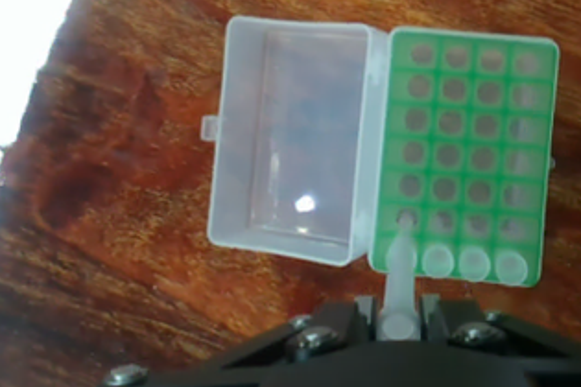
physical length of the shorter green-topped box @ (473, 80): 12.3 centimetres.
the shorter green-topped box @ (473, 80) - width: 8.3 centimetres.
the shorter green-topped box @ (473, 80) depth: 41.9 centimetres.
